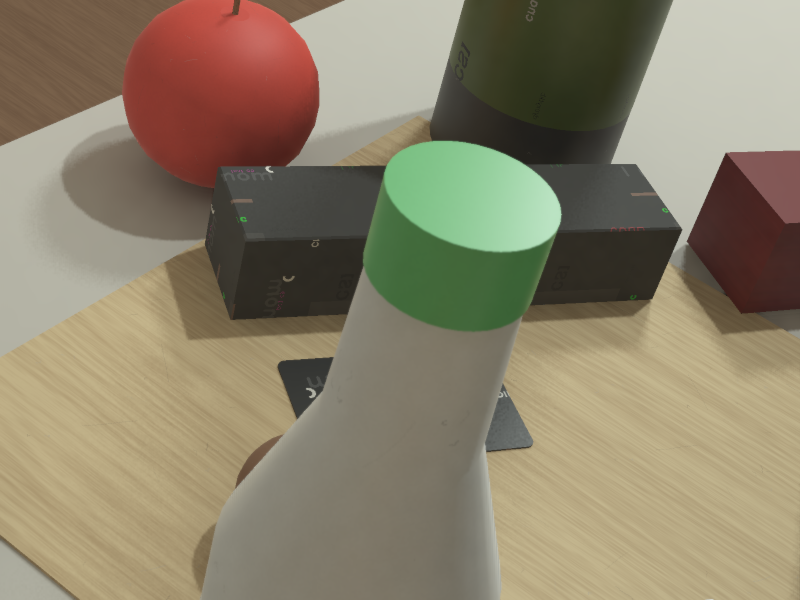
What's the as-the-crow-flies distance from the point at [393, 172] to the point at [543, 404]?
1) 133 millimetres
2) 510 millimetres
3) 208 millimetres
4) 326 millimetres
4
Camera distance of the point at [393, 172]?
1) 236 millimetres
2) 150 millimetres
1
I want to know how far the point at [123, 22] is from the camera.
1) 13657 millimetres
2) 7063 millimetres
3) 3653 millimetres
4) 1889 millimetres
4
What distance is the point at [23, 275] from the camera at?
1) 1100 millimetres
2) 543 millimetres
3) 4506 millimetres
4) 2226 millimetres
2
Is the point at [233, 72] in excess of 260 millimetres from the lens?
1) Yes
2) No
1
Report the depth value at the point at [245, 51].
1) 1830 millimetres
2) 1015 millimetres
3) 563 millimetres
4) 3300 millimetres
3
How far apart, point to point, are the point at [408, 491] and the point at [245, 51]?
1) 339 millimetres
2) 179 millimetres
1
